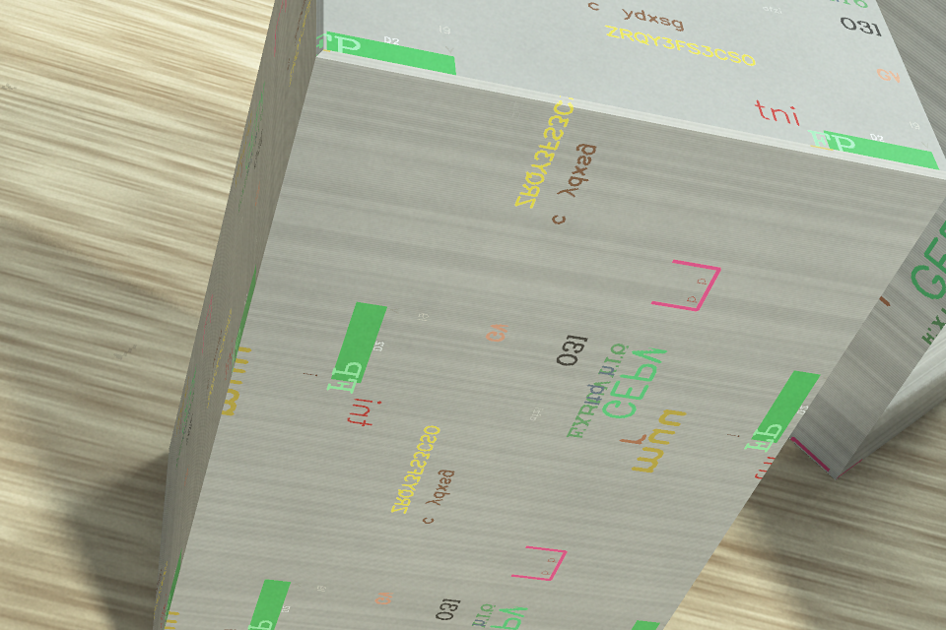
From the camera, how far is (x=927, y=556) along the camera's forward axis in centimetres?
38.3

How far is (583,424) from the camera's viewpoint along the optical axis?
24.8 centimetres

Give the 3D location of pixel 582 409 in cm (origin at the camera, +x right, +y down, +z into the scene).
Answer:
(1.7, 1.5, 24.5)

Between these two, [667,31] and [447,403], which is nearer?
[667,31]

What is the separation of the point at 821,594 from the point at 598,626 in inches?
3.77

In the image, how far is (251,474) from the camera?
251 millimetres

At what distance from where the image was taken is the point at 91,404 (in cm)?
34.3

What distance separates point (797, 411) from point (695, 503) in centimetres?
2.7

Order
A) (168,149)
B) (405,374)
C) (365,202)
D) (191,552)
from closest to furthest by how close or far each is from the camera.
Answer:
(365,202)
(405,374)
(191,552)
(168,149)

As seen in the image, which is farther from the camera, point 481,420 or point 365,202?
point 481,420

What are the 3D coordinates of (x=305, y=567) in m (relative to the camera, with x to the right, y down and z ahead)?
(-0.029, 0.044, 0.270)

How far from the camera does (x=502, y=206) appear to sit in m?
0.214

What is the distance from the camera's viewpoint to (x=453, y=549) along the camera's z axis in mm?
269

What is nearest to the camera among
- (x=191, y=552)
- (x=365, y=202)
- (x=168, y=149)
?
(x=365, y=202)

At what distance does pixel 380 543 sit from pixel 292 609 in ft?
0.081

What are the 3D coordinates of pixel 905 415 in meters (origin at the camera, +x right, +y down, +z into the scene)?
(0.111, 0.026, 0.400)

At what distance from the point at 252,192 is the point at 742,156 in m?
0.080

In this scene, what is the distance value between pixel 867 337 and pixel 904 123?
155 millimetres

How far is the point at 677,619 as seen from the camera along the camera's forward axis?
0.347m

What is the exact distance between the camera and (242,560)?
267 millimetres

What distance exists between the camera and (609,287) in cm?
22.6

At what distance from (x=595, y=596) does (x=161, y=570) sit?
0.290 ft

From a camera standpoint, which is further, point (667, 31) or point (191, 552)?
point (191, 552)
